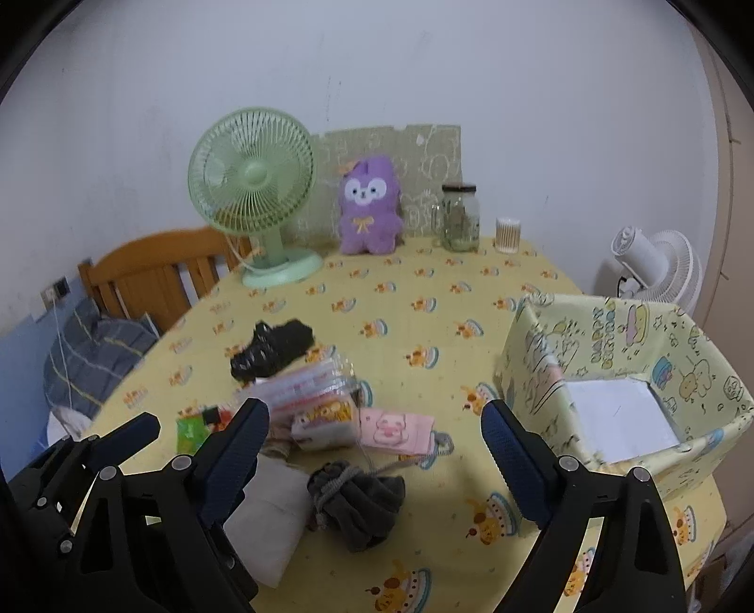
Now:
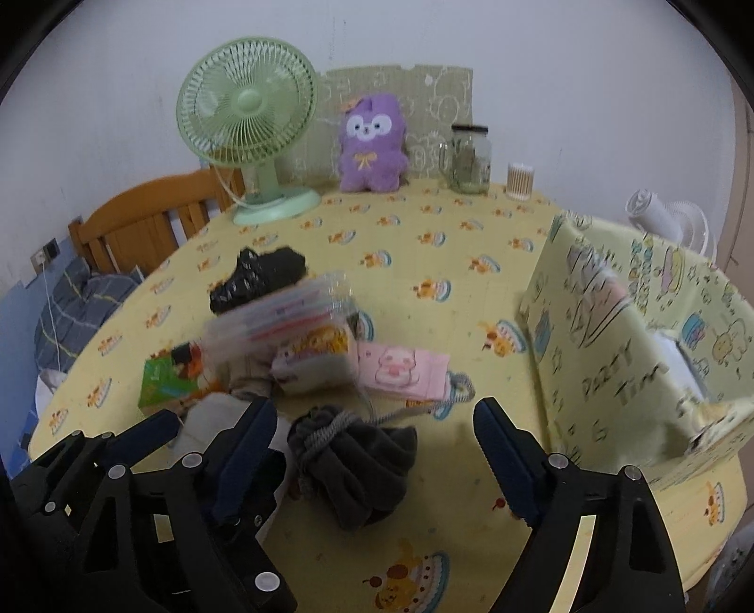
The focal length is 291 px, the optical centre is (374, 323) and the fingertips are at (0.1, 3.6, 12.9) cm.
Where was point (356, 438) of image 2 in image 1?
[359, 486]
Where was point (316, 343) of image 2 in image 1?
[326, 412]
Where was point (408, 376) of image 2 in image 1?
[399, 436]
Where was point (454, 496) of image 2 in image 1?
[435, 527]
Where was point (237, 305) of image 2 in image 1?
[257, 377]
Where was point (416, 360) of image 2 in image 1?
[406, 423]
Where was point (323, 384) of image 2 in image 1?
[332, 444]
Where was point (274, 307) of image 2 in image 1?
[290, 383]
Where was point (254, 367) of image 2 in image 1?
[276, 431]
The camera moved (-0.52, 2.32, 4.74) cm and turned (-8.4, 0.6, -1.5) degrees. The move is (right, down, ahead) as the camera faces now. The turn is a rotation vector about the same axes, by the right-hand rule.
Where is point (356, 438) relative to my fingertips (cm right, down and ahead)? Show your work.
Same point in image 1: (359, 486)
Lens distortion: too large to triangulate
Estimated depth ≈ 12.0 cm
Right of the camera ≈ -0.8 cm
Down from the camera ≈ 5.0 cm
Offset = (right, down, depth) - fingertips = (-0.8, 5.0, 12.0) - (0.1, 3.6, 12.9) = (-0.9, 1.4, -0.9) cm
If I closed now, would that point be between the fingertips? maybe
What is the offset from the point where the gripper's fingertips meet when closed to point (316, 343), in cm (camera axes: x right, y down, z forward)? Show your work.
Same point in image 1: (326, 412)
Lens distortion: too large to triangulate
Estimated depth ≈ 16.6 cm
Right of the camera = (x - centre x) * depth / focal length = (316 - 374) * 16.6 / 291 = -3.3 cm
Down from the camera = (y - centre y) * depth / focal length = (343 - 323) * 16.6 / 291 = 1.1 cm
Offset = (right, down, depth) - fingertips = (-3.3, 1.1, 16.6) - (0.1, 3.6, 12.9) = (-3.4, -2.5, 3.7) cm
If I closed now, would that point be between the fingertips? no
